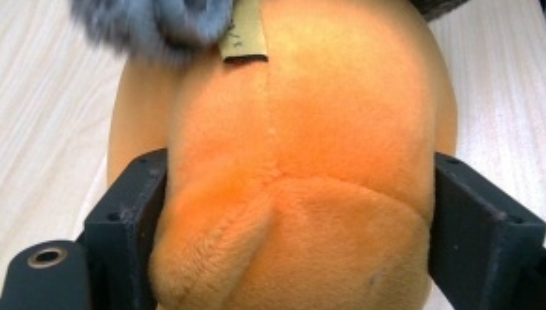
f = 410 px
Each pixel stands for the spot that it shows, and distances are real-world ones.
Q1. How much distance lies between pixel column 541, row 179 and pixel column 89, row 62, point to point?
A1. 26.5 cm

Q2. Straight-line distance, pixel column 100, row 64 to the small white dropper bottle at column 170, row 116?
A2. Not in view

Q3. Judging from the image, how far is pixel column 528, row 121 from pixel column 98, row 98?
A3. 23.2 cm

